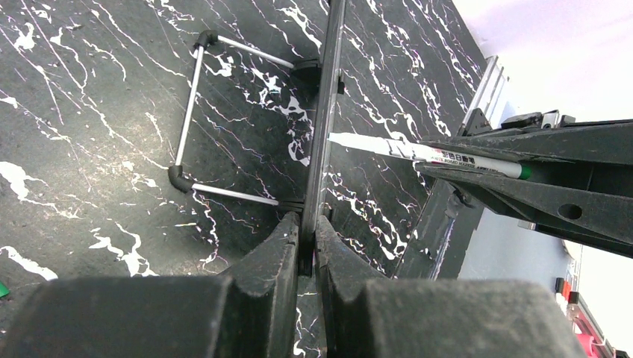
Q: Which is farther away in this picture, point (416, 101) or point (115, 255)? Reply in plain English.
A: Depth comparison of point (416, 101) and point (115, 255): the farther is point (416, 101).
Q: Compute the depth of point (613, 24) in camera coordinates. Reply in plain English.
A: Measured from the camera, point (613, 24) is 57.5 cm away.
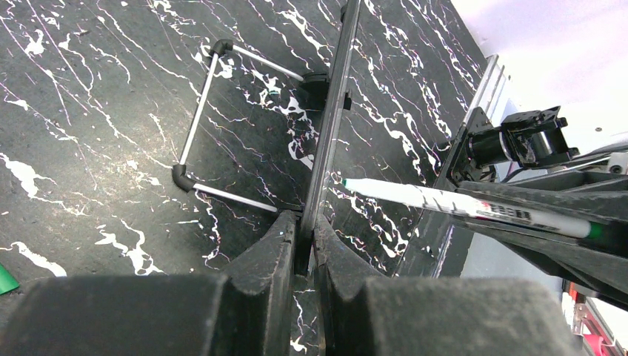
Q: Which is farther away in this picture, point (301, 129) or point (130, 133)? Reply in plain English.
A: Depth comparison of point (301, 129) and point (130, 133): the farther is point (301, 129).
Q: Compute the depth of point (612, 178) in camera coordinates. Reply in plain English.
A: Measured from the camera, point (612, 178) is 16.4 cm away.
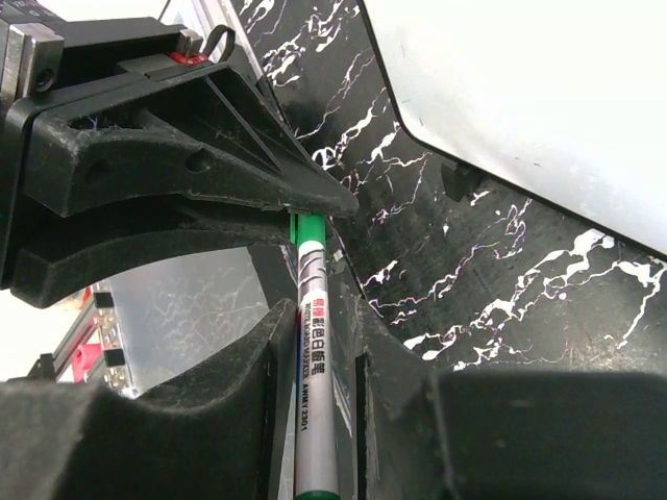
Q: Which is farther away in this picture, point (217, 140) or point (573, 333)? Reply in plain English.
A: Depth comparison of point (217, 140) and point (573, 333): the farther is point (573, 333).
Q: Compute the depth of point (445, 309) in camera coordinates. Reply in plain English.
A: Measured from the camera, point (445, 309) is 34.6 cm away.
